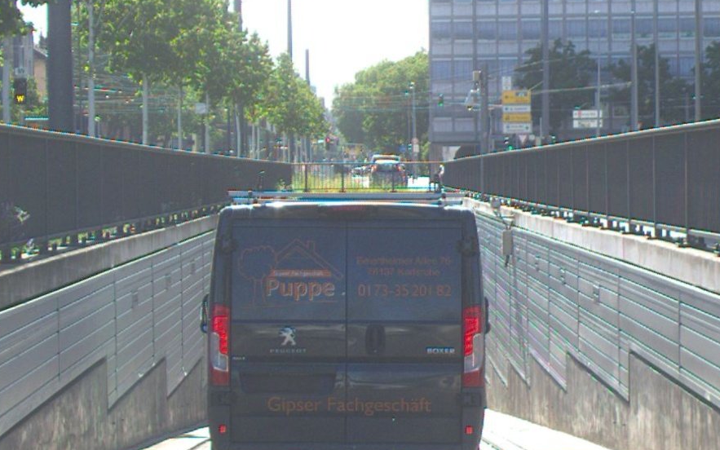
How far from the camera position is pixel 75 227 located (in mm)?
23409

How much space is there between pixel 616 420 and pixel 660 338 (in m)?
4.83

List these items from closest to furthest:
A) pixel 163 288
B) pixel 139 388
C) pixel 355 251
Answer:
pixel 355 251, pixel 139 388, pixel 163 288

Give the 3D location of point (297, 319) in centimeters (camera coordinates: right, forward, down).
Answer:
(-44, 1970, 67)

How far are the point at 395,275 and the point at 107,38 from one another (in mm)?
22985

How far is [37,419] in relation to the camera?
1881 cm

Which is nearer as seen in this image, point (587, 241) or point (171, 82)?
point (587, 241)

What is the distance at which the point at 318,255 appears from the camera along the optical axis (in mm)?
19764

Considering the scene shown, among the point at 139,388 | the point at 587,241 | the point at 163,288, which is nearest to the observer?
the point at 139,388

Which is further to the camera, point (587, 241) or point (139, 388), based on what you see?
point (587, 241)

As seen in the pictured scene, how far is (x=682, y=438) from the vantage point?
23.5 meters

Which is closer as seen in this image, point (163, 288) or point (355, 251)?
point (355, 251)

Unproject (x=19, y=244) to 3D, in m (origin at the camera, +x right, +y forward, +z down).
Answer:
(-2.42, 19.90, 0.13)

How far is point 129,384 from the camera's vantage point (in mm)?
25583

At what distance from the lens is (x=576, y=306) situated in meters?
36.4

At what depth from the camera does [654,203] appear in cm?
2811

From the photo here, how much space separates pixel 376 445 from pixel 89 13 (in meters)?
19.3

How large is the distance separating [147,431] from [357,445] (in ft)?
26.5

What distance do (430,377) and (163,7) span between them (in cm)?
2285

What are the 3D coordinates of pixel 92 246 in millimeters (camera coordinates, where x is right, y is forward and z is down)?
(-2380, 24864, 194)

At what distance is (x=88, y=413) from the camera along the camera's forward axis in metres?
22.4

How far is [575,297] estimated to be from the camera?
36.9 metres

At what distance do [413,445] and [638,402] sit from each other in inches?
329
